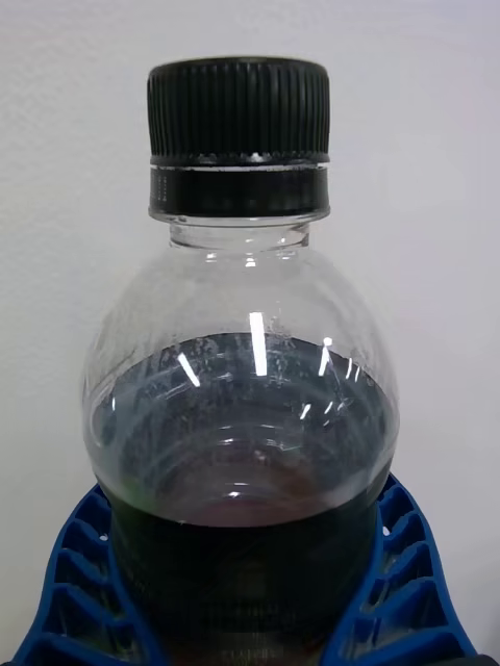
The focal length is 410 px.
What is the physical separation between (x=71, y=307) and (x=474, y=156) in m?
0.189

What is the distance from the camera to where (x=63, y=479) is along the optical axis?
0.625ft

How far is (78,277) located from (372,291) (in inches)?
5.15

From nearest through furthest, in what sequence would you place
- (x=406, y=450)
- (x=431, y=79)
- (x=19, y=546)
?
(x=431, y=79) < (x=19, y=546) < (x=406, y=450)

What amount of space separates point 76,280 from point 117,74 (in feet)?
0.249

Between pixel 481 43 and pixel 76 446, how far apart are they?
0.247 m

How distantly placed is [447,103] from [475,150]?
1.00 inches

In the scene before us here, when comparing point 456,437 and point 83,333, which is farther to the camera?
point 456,437

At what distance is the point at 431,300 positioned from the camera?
0.204m

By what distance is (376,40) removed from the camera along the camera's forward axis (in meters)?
0.159

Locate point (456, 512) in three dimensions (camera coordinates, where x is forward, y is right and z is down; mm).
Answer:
(267, 137, 117)

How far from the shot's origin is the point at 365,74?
16.2 cm

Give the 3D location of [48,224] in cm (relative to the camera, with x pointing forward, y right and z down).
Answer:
(15.3, -7.5, -4.2)

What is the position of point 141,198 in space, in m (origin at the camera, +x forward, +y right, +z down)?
(0.158, -0.042, -0.053)

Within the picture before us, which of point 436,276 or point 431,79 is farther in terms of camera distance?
point 436,276

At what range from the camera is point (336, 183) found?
175 mm

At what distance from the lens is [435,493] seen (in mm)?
255

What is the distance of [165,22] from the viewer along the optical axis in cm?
14.1

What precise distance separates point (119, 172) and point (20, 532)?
0.566 ft

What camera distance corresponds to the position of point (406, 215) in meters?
0.187

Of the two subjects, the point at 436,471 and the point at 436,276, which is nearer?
the point at 436,276

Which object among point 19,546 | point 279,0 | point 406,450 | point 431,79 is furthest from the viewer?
point 406,450

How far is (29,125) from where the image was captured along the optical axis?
14.2 centimetres
